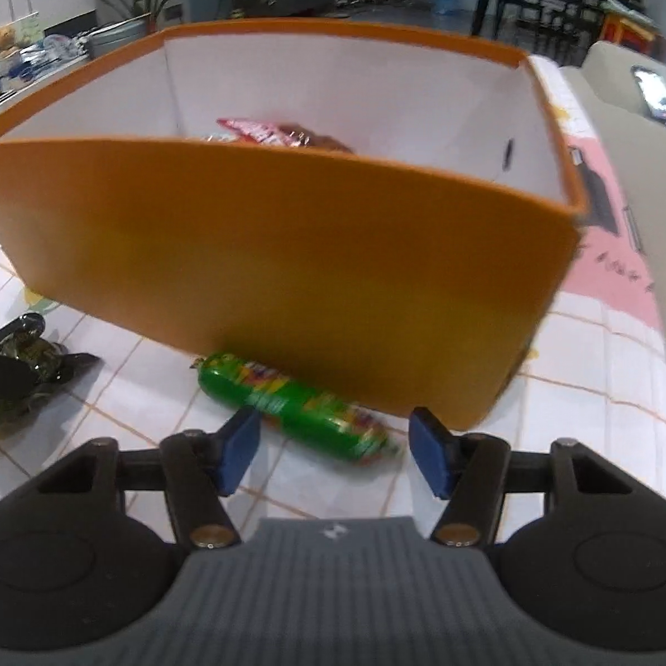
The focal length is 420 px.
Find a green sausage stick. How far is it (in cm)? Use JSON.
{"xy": [331, 425], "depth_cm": 14.8}
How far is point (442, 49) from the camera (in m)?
0.230
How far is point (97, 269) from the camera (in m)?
0.164
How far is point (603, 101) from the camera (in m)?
0.595
